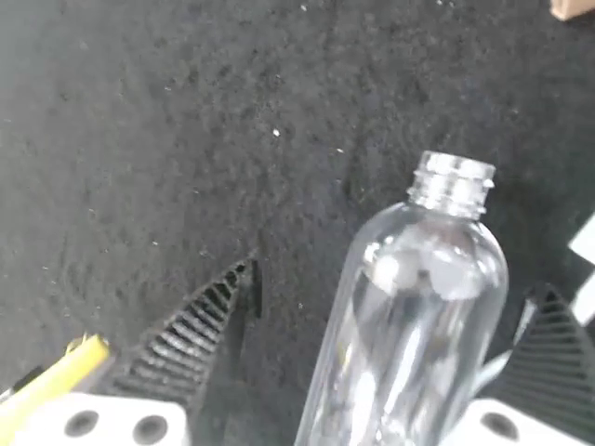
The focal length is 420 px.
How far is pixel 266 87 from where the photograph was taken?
162 millimetres

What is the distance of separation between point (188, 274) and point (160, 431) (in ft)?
0.389

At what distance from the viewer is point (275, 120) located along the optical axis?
6.35 inches

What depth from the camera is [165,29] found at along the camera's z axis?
18.6 cm

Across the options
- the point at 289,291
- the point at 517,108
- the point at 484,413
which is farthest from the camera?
the point at 289,291

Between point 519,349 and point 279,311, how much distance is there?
94mm

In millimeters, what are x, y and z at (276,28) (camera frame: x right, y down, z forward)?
(-6, -71, 158)

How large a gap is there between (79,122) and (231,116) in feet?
0.331

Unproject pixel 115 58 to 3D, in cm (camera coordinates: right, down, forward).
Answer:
(-8.5, -7.8, 20.4)

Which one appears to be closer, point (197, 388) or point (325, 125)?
point (197, 388)

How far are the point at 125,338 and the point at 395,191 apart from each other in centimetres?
15.9

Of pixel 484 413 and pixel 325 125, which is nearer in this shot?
pixel 484 413

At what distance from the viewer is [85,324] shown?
0.234 m

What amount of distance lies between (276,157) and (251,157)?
1.2 centimetres

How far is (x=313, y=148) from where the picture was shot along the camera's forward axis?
0.154m

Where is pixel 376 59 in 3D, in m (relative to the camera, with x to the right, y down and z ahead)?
(0.028, -0.053, 0.140)

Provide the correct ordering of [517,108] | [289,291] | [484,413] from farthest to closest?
[289,291] > [517,108] > [484,413]

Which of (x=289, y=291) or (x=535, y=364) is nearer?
(x=535, y=364)

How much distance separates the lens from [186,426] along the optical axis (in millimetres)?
74

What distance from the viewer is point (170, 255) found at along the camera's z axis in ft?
0.642

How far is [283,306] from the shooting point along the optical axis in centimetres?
16.7

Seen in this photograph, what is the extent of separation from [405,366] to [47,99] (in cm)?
23.3

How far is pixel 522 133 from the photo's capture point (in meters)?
0.120
